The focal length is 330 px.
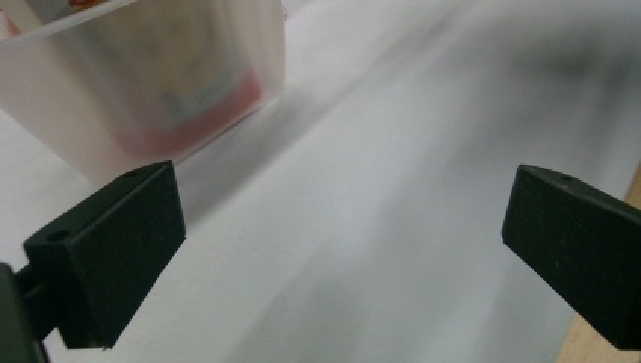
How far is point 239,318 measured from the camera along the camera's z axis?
0.457ft

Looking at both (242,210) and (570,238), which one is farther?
(242,210)

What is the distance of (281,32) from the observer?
7.32 inches

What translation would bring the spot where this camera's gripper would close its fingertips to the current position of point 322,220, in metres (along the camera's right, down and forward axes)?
(-0.009, 0.017, 0.054)

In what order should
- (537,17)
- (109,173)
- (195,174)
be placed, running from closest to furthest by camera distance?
(109,173) < (195,174) < (537,17)

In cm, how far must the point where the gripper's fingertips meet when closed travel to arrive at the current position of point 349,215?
5.7

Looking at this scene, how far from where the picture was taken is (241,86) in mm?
187

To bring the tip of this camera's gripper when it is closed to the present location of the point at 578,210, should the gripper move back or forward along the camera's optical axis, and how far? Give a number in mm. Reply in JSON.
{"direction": "back", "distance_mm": 40}

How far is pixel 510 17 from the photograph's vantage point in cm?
27.1

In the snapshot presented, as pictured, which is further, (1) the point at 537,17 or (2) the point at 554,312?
(1) the point at 537,17

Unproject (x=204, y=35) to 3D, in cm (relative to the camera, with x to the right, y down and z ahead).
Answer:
(-5.3, -6.7, 14.9)

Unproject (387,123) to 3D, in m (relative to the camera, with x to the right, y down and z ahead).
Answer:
(0.042, -0.036, 0.204)

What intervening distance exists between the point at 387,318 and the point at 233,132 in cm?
13.8

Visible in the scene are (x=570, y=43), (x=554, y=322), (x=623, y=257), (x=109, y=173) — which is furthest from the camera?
(x=570, y=43)

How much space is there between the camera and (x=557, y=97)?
0.700 feet

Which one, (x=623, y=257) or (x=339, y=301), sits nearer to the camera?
(x=623, y=257)

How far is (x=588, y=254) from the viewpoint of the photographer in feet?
0.23

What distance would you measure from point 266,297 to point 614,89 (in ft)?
0.84

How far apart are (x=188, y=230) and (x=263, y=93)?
3.75 inches

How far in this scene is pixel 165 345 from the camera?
0.13 metres

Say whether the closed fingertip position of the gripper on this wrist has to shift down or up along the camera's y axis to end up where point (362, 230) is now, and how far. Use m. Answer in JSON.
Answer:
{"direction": "down", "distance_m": 0.022}

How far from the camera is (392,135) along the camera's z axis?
0.20 meters

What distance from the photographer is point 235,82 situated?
0.18 metres

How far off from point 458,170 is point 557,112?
0.09 meters

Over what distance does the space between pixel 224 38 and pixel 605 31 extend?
29.1 cm

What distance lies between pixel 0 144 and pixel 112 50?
0.497 feet

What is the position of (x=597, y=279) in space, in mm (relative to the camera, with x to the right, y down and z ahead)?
(58, 21, 69)
